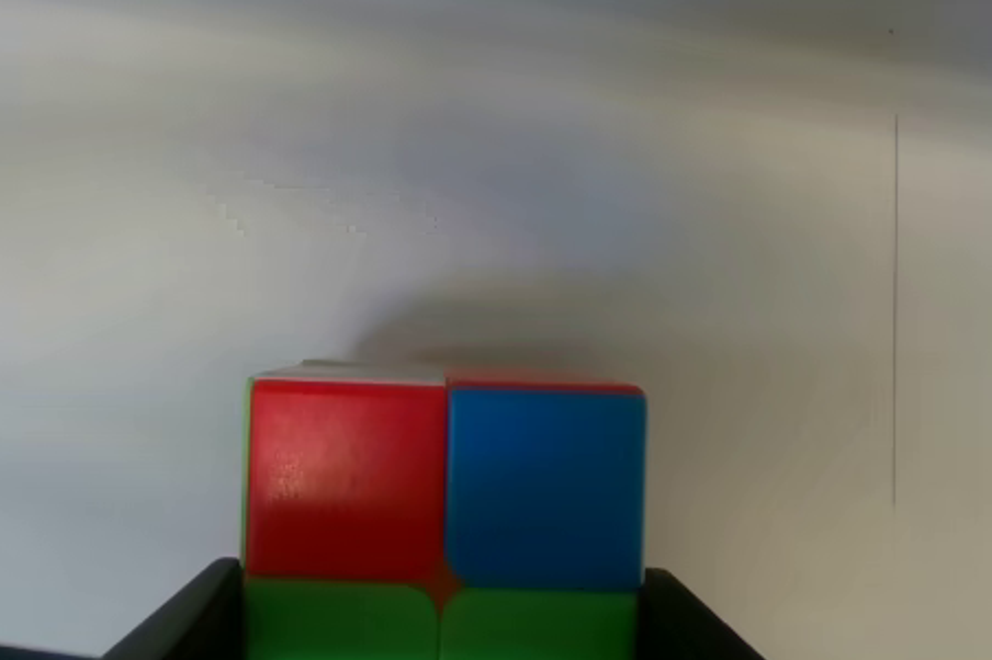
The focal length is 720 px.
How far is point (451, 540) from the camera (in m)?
0.09
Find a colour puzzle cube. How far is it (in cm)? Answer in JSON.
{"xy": [446, 496], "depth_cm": 8.7}
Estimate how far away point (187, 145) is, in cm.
16.4
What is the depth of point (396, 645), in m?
0.09
